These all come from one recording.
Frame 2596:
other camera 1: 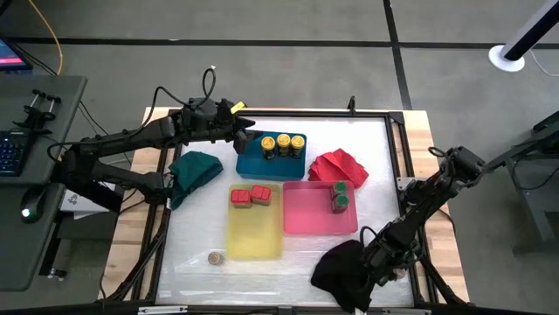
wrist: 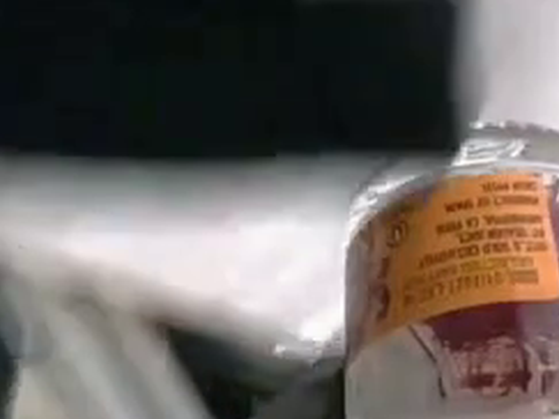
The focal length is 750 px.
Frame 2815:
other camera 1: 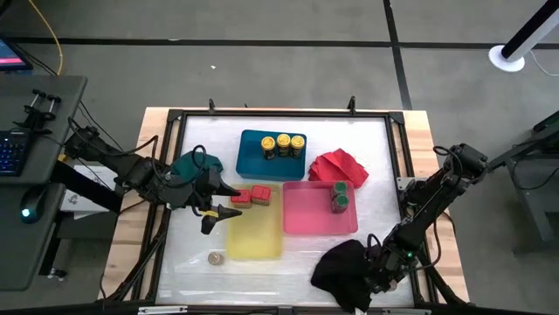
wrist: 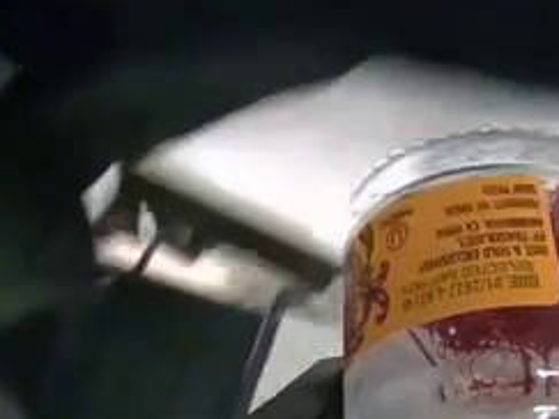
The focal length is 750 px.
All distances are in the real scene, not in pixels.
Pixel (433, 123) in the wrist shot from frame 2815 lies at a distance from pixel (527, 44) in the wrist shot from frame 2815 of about 24 mm.
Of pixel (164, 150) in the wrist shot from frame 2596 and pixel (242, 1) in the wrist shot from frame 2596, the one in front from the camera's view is pixel (242, 1) in the wrist shot from frame 2596.
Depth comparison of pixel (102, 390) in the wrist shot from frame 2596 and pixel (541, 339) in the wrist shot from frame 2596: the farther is pixel (102, 390) in the wrist shot from frame 2596.
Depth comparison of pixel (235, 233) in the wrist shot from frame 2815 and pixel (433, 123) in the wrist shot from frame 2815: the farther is pixel (235, 233) in the wrist shot from frame 2815.
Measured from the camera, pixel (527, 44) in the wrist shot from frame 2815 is 107 mm away.
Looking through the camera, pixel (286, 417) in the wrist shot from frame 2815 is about 85 mm away.
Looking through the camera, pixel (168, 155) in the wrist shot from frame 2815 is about 159 mm away.
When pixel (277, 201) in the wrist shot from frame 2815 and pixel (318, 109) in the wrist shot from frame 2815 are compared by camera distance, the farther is pixel (277, 201) in the wrist shot from frame 2815.
